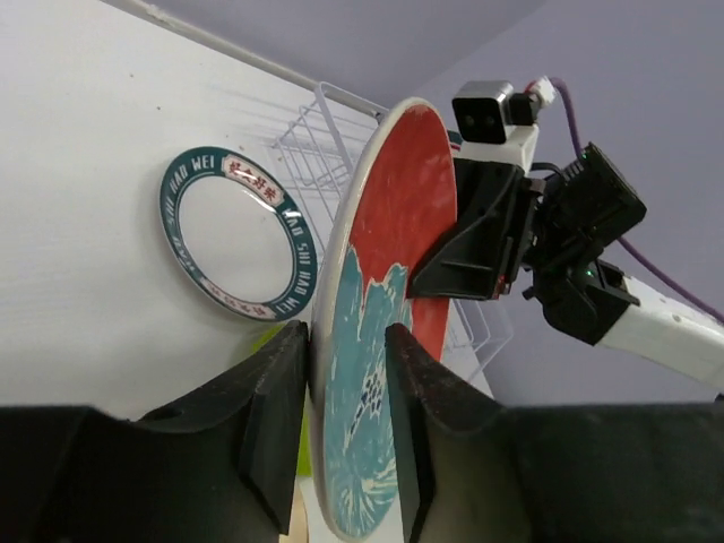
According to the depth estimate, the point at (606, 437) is 32 mm from the camera.
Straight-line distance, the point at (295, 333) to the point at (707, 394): 876 mm.
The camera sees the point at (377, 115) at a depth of 962 mm.
